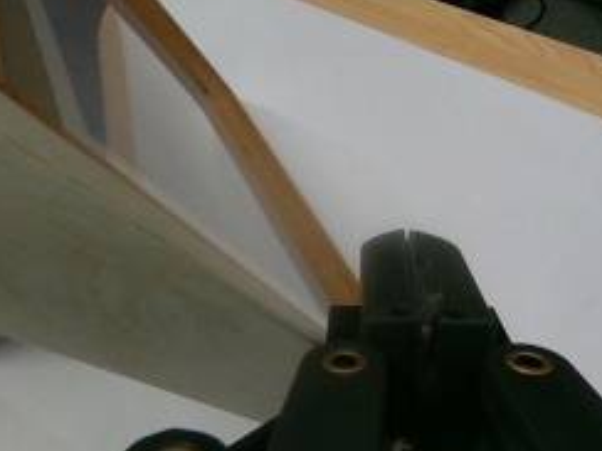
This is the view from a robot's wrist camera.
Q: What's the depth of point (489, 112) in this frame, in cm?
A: 31.6 centimeters
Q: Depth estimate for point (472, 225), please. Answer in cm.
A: 25.7 centimeters
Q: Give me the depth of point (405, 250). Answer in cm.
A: 11.1 centimeters
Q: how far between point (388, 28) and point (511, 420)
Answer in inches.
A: 16.2 inches
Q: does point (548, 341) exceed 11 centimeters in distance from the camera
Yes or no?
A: Yes
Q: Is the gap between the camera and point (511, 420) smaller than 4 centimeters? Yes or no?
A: No
